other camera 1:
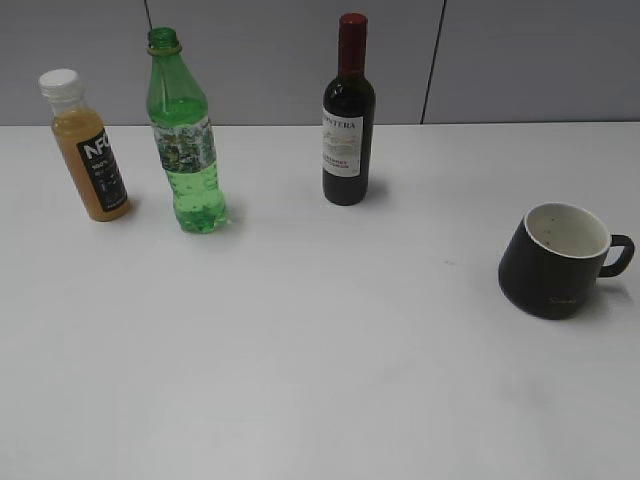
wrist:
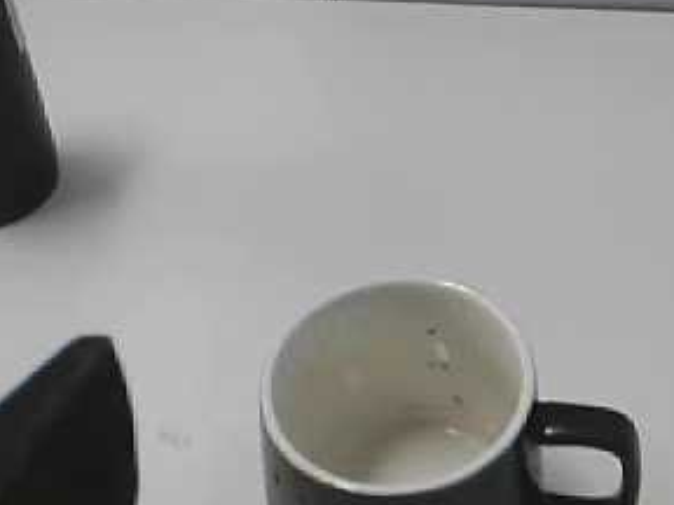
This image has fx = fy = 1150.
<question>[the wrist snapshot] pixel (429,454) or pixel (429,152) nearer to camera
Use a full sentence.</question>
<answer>Pixel (429,454) and pixel (429,152) differ in depth, and the closer of them is pixel (429,454).</answer>
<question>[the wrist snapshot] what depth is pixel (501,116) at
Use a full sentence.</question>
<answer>The camera depth at pixel (501,116) is 53.3 cm.</answer>
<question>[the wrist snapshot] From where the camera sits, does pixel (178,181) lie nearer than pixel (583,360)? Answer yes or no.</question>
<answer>No.</answer>
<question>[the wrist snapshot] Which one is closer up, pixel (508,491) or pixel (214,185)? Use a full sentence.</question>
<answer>When pixel (508,491) and pixel (214,185) are compared by distance to the camera, the closer is pixel (508,491).</answer>
